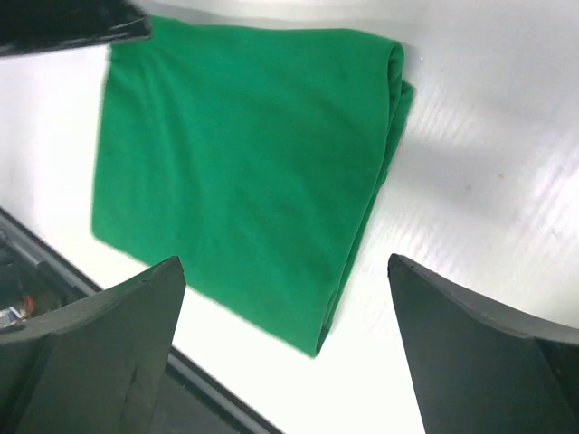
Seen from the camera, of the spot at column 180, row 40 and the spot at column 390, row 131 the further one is the spot at column 180, row 40.
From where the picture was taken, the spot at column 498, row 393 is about seventy-two millimetres away.
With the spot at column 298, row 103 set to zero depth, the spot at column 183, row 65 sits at thirty-six millimetres.
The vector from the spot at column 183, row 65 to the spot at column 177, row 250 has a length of one hundred thirty-eight millimetres.
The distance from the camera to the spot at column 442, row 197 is two hundred six millimetres.
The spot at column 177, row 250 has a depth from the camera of two hundred seventy-nine millimetres.
